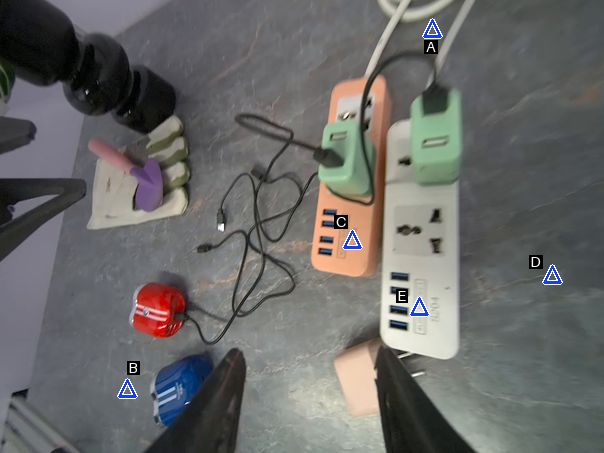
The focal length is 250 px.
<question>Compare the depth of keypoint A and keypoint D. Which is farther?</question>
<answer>Keypoint A</answer>
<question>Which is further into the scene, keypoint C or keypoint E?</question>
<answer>Keypoint C</answer>
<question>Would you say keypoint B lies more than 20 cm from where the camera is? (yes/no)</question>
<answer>Yes</answer>
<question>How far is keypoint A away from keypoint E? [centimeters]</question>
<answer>23.1 cm</answer>
